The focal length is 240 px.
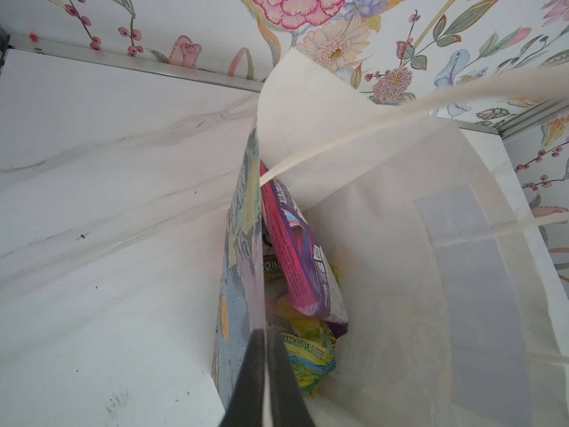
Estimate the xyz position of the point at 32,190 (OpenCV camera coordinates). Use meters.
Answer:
(-0.317, -0.027, 0.276)

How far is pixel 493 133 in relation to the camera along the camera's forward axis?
773 mm

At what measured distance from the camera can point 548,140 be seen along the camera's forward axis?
71.0 centimetres

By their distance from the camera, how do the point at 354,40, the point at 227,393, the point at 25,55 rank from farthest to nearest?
the point at 354,40, the point at 25,55, the point at 227,393

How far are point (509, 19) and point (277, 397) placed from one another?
70.0cm

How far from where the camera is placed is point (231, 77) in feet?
1.510

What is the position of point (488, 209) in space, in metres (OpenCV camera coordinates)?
(0.128, -0.003, 0.162)

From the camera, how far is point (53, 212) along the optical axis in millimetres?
278

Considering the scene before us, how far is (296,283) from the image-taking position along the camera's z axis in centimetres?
18.6

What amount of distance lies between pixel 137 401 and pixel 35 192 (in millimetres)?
267

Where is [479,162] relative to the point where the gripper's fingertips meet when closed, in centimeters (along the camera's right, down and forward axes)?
(13.1, -7.9, 6.7)

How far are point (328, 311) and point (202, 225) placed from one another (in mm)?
221

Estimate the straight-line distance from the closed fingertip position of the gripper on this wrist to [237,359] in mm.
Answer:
57

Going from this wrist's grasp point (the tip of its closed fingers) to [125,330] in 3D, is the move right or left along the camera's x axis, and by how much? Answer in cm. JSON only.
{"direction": "left", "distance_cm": 18.4}

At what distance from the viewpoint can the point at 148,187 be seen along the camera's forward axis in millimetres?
330

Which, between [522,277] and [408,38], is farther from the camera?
[408,38]

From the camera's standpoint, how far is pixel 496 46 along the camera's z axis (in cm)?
52.4

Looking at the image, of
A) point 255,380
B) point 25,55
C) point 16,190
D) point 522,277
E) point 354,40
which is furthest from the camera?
point 354,40

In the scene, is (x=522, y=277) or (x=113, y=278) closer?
(x=522, y=277)

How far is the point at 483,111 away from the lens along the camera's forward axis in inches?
28.01

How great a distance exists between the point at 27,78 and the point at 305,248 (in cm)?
44.7

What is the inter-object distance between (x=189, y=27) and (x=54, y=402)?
497 millimetres

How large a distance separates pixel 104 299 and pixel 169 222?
0.114 m

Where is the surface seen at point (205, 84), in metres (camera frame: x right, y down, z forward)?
(-0.143, -0.217, 0.416)

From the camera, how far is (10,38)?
325 mm

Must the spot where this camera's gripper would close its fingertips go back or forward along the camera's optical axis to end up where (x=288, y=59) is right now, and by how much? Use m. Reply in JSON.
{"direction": "forward", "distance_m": 0.043}

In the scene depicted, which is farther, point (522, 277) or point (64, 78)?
point (64, 78)
